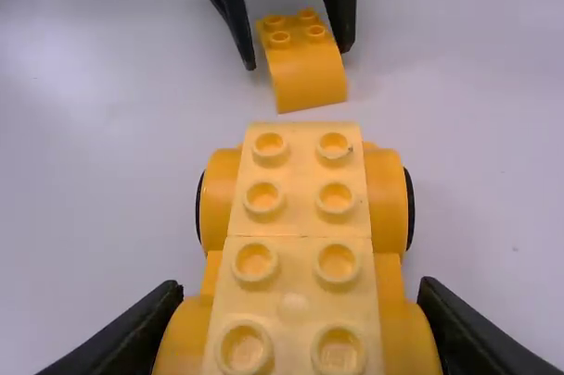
Question: In a Cartesian frame with y pointing up over the image, would subtracting the y of the dark wheel at (x=406, y=176) from the y of the yellow block at (x=306, y=68) give a positive or negative number?
Answer: positive

Question: If the dark wheel at (x=406, y=176) slid into the yellow block at (x=306, y=68), which way would the yellow block at (x=306, y=68) get knocked from the camera's view, left or right?
Answer: left

Question: Suppose the dark wheel at (x=406, y=176) got nudged directly away from the yellow block at (x=306, y=68). Would it move to the right or left in the image?
Answer: right

Question: If a ripple spread out evenly in all directions from the camera, which object would it pass second, the yellow block at (x=306, y=68) or the dark wheel at (x=406, y=176)?
Answer: the yellow block

Question: If a radar at the camera scanned the scene, which of the yellow block at (x=306, y=68) or the dark wheel at (x=406, y=176) would give the longer echo delay?
Answer: the yellow block

